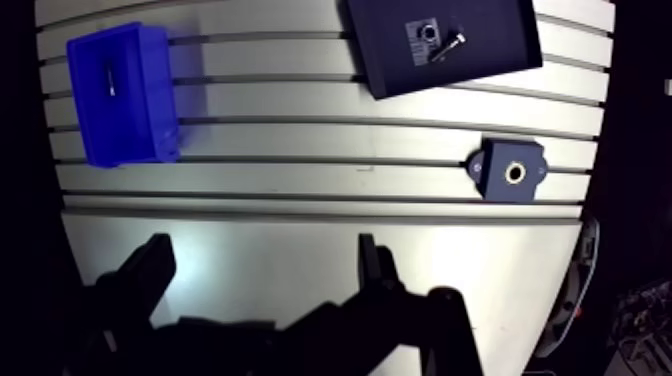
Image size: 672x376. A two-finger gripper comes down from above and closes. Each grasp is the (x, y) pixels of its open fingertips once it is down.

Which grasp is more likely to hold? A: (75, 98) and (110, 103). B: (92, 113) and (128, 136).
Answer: A

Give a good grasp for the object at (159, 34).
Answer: [[139, 91], [178, 91]]

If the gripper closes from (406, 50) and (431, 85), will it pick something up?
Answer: No

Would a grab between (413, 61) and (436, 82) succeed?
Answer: No

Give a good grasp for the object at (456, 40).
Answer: [[436, 38], [454, 58]]

